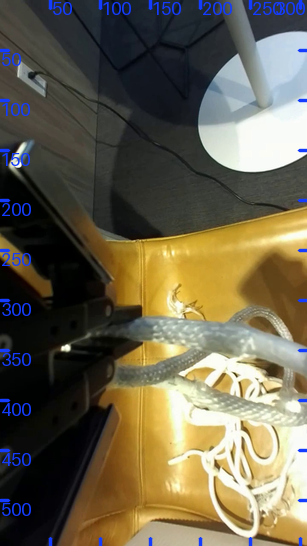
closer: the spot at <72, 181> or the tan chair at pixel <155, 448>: the tan chair at pixel <155, 448>
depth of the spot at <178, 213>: 1.4 meters
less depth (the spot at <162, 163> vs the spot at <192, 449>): the spot at <192, 449>
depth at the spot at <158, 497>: 0.5 meters
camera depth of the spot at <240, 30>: 1.0 meters
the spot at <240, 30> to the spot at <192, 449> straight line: 1.2 meters
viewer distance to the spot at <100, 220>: 1.6 meters
